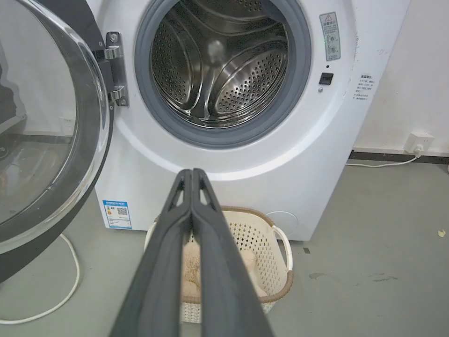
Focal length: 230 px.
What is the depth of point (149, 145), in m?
0.546
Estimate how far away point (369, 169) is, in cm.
105.3
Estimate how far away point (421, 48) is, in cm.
84.6
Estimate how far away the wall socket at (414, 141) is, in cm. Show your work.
True size ≈ 10.6 cm
Endpoints: (407, 138), (428, 148)
Apparent size = sqrt((428 - 407)^2 + (148 - 138)^2) = 23 px
Distance from the camera = focal length * true size / apparent size = 230 * 10.6 / 23 = 106.0 cm
